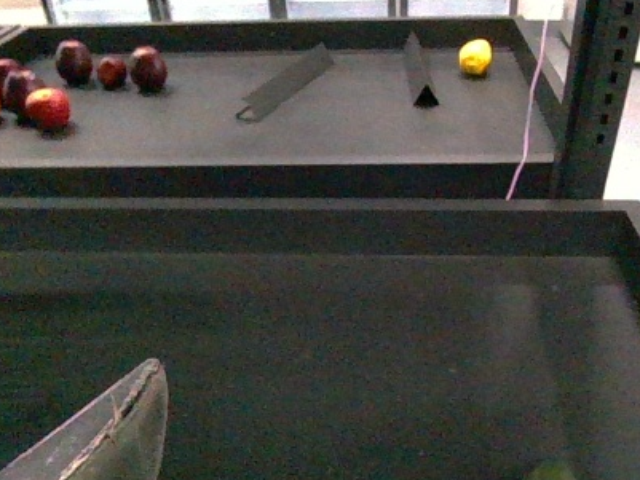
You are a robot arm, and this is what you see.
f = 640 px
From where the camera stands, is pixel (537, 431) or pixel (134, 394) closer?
Pixel (134, 394)
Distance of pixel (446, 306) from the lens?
72 centimeters
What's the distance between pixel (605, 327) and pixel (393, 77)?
79 centimeters
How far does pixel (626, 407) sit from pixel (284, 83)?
91 centimeters
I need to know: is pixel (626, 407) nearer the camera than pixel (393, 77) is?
Yep
